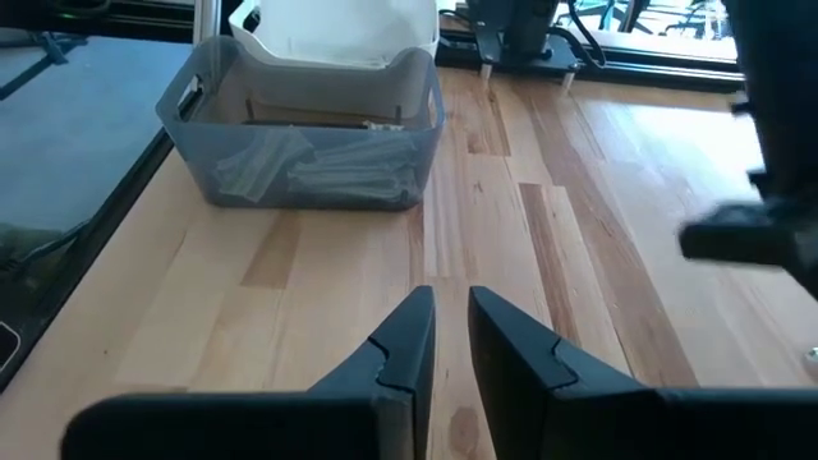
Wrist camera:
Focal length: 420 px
1. How much lateral travel brings the tool tip in line with the grey bin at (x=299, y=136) in cm? Leave out the unit. Use signs: + is right.
-9.1
2. If the gripper moves 50 centimeters in the direction it points, is it still short of the grey bin, or not? Write 1 for yes and 0 for no.
0
